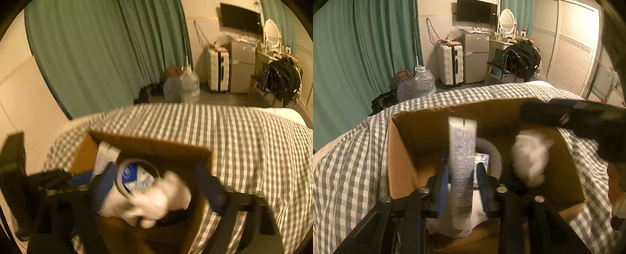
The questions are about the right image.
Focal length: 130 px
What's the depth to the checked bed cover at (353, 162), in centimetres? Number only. 15
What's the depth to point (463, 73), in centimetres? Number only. 171
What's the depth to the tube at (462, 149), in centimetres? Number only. 11
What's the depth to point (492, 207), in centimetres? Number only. 6
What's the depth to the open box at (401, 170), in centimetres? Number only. 11
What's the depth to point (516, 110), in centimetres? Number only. 19
